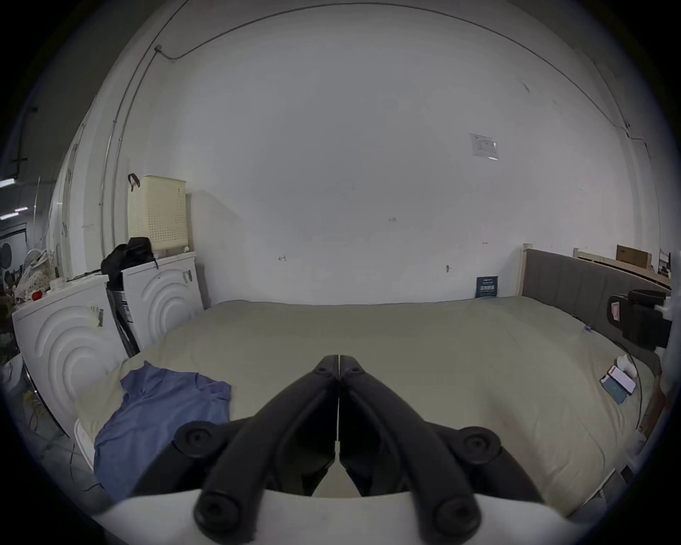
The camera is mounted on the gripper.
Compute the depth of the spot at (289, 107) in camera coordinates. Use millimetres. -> 930 mm
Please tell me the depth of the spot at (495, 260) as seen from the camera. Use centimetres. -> 103.4 cm
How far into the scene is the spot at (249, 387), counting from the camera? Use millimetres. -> 453 mm
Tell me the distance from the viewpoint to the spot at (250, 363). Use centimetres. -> 56.0 cm
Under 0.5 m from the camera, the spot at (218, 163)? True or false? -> False
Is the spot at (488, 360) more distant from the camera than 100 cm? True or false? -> False
